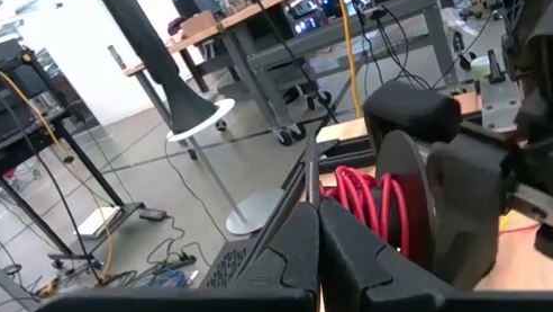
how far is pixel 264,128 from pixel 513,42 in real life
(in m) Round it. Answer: roughly 2.9 meters
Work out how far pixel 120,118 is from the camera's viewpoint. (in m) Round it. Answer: Depth: 5.5 meters.
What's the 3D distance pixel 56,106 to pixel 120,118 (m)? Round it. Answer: I get 3.4 meters.
